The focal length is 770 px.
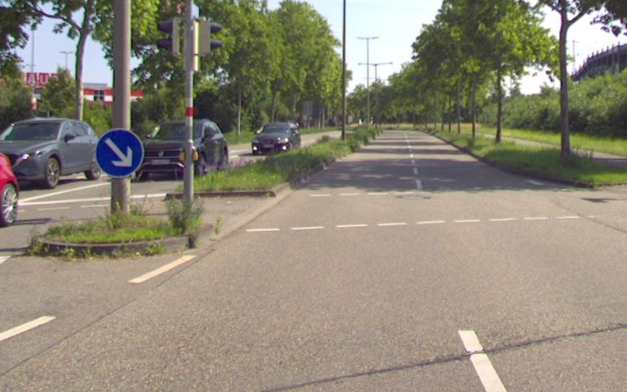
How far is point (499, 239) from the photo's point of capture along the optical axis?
10.7 meters

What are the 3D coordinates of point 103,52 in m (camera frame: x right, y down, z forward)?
(-11.18, -7.46, 41.13)

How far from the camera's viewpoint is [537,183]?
22.0 metres

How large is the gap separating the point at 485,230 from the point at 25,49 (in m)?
25.4

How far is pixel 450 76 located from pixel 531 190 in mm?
43709

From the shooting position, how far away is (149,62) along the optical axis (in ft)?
146

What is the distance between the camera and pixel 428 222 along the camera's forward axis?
40.6 ft

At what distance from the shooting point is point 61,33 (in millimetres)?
32185

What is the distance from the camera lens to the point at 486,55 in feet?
134

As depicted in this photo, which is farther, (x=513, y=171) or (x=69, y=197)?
(x=513, y=171)

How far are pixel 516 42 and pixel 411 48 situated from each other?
20.2 meters

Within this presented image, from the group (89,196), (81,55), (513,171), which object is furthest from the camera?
(81,55)

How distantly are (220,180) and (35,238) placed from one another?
6.07m

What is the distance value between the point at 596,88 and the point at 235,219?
69.5 m

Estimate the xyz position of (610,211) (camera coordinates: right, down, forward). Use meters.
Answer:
(5.80, 0.28, 14.89)

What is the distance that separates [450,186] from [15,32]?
65.1 feet

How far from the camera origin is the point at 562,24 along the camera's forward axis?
81.8 ft

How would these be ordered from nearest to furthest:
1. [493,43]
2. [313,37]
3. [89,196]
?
1. [89,196]
2. [493,43]
3. [313,37]

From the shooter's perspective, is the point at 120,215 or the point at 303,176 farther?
the point at 303,176

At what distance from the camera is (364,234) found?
1091 centimetres

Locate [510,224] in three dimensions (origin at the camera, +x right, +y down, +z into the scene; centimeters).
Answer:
(318, 44, 1235)

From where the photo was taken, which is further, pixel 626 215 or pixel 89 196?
pixel 89 196

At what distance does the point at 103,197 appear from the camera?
1653 centimetres
